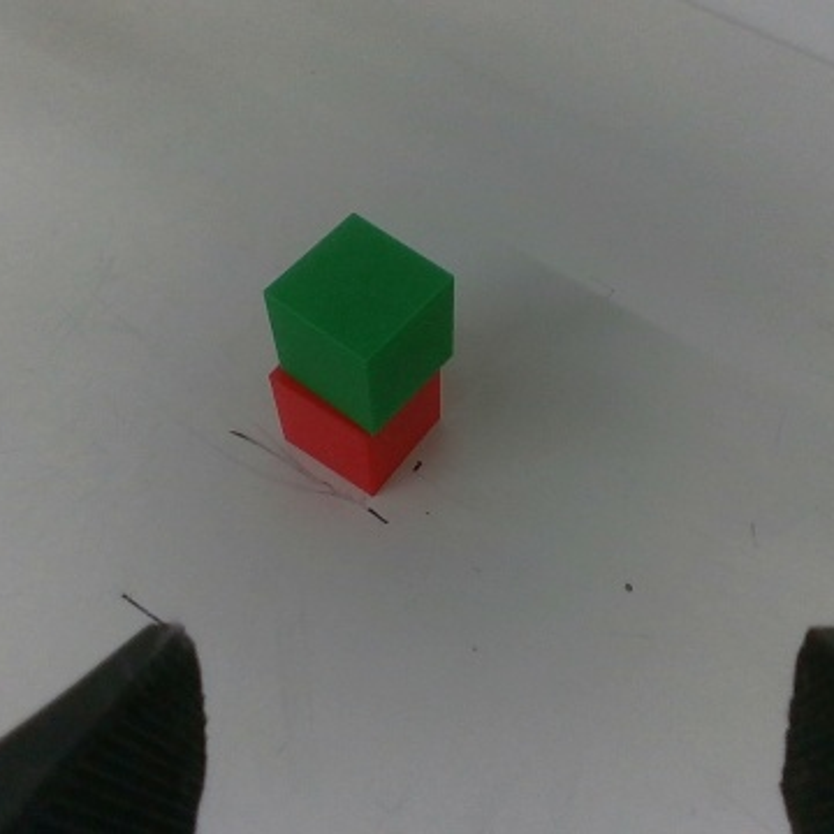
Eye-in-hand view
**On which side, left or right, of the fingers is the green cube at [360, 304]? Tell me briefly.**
Should be left.

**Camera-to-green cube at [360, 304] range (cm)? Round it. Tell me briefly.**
I'd say 37 cm.

